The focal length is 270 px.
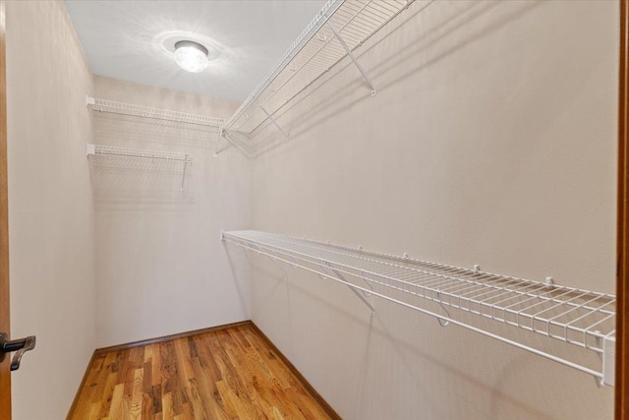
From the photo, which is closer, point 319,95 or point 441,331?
point 441,331

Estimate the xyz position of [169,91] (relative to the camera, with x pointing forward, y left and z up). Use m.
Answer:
(2.59, 1.39, 1.13)

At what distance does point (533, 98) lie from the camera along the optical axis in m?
0.74

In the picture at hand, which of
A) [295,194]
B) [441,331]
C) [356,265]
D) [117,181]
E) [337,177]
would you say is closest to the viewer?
[441,331]

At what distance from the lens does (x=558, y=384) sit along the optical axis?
69 centimetres

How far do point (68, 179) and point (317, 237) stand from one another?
1527 millimetres

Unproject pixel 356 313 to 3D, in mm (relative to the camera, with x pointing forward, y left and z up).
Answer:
(1423, -220, -543)

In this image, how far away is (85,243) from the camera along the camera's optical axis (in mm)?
1989

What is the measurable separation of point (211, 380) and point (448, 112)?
88.6 inches

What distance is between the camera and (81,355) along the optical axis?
1.85 meters

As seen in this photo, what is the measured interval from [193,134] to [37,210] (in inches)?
66.2

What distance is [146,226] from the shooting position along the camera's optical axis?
2506 mm

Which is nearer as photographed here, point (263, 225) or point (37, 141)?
point (37, 141)

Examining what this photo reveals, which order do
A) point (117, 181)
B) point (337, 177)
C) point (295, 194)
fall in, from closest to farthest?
point (337, 177)
point (295, 194)
point (117, 181)

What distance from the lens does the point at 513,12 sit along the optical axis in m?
0.78

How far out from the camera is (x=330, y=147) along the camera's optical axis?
161 centimetres

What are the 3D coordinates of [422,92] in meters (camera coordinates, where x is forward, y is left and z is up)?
(1.06, -0.42, 0.46)

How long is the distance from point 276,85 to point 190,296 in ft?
6.99

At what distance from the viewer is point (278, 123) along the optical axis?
2279 mm

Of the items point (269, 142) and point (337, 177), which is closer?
point (337, 177)

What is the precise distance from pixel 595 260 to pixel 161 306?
296cm

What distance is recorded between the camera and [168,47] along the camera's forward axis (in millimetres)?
1878

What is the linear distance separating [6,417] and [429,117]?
1.47 meters
